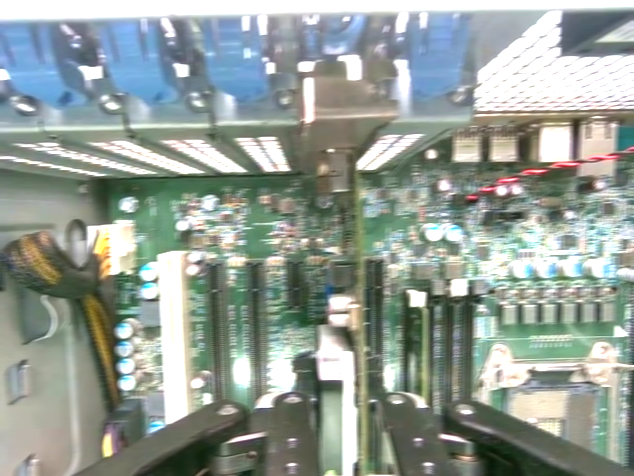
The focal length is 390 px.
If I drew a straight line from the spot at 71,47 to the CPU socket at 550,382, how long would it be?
around 247 mm
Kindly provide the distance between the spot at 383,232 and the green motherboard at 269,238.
around 59 mm
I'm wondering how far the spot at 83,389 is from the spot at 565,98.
around 244 mm
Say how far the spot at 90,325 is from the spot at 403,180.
around 171 mm
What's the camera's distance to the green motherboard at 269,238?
around 202 mm
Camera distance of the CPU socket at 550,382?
around 208 mm
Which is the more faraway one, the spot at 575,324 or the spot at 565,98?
the spot at 575,324
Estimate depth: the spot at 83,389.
around 186 mm
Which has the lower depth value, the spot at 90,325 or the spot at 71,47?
the spot at 71,47
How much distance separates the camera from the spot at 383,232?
around 203 mm
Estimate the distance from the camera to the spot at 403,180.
around 202 mm
